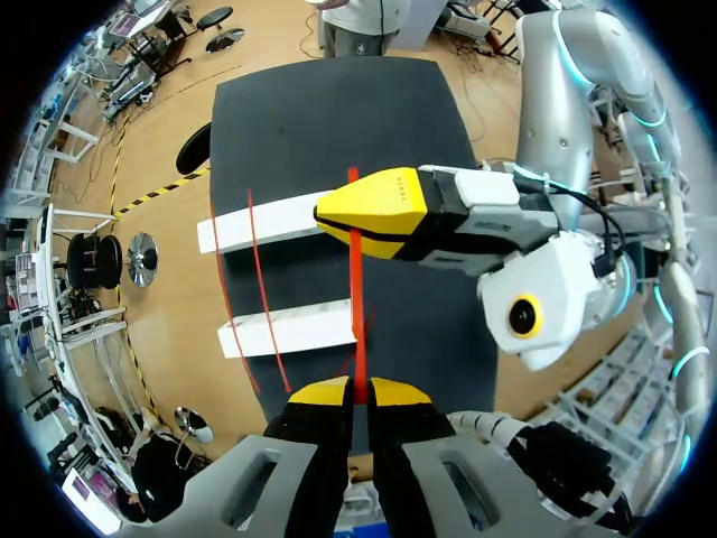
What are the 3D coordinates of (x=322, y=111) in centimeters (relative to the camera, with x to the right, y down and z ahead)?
(-10.6, -41.7, 48.5)

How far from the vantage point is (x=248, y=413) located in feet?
4.247

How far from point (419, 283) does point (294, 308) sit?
296 millimetres

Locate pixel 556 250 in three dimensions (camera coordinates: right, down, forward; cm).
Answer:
(10.9, -1.5, 10.1)

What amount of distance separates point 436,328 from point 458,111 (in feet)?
2.047

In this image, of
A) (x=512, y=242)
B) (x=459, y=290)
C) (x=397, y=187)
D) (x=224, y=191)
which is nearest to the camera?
(x=397, y=187)

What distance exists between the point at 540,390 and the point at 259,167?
263.9cm

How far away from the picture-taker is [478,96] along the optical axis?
4.466 feet

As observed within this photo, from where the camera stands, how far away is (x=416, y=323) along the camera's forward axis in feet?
1.846

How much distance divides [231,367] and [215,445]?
2.945 ft

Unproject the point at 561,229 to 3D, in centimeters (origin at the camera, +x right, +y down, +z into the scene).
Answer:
(12.0, -2.9, 10.5)

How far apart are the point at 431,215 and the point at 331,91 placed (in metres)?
0.612

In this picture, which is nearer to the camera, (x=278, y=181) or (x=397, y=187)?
(x=397, y=187)

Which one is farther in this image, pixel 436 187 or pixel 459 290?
pixel 459 290

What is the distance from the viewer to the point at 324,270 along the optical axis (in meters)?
0.523

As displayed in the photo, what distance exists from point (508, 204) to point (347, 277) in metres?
0.449

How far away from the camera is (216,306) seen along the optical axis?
1214 millimetres

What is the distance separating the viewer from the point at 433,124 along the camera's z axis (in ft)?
1.724

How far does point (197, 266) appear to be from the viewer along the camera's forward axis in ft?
3.868

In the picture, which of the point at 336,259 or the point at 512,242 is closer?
the point at 512,242

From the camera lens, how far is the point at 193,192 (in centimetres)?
113.1

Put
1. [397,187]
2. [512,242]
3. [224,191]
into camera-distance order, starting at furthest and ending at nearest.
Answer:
[224,191], [512,242], [397,187]

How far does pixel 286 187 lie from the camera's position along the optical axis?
495 mm
